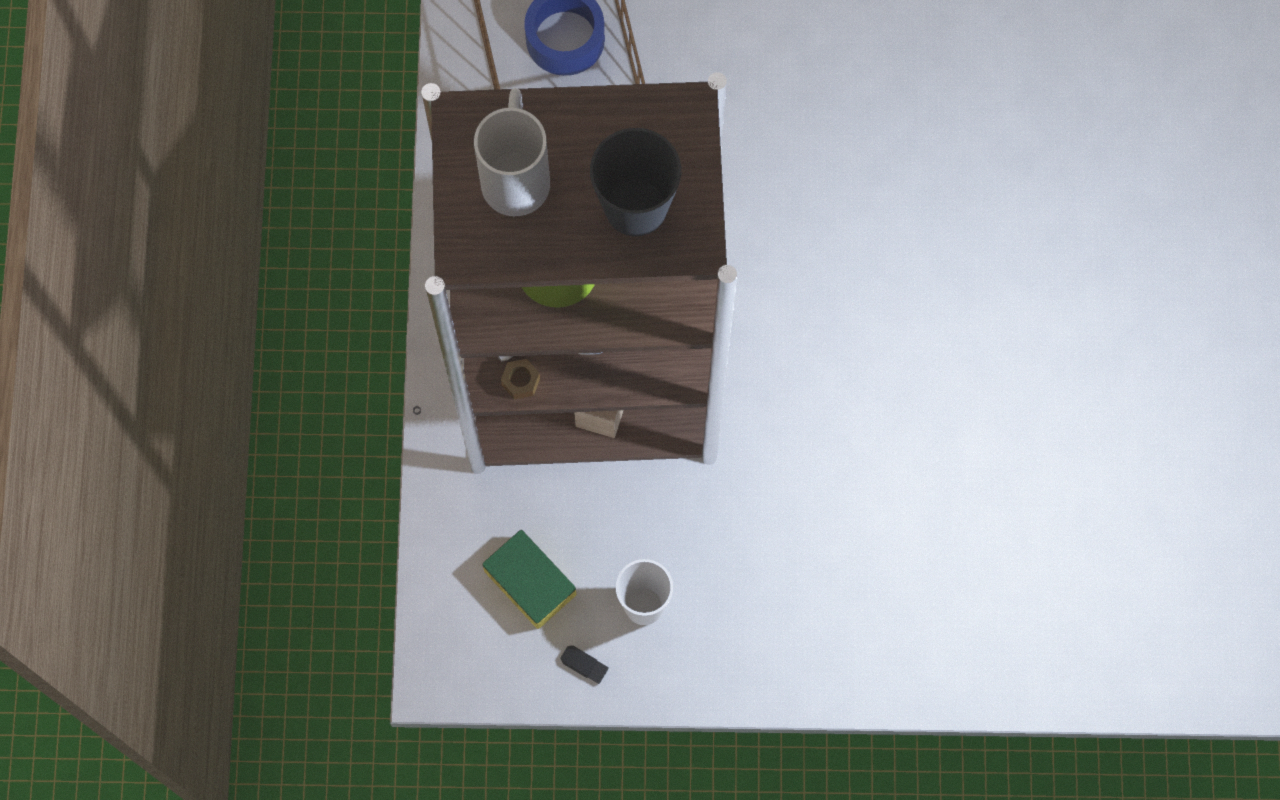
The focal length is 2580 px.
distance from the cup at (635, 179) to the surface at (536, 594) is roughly 0.72 meters
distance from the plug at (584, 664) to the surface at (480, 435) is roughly 0.31 meters
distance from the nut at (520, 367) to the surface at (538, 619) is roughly 0.33 meters
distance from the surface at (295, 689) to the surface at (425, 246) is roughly 1.05 meters
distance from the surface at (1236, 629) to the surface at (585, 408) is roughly 0.84 meters
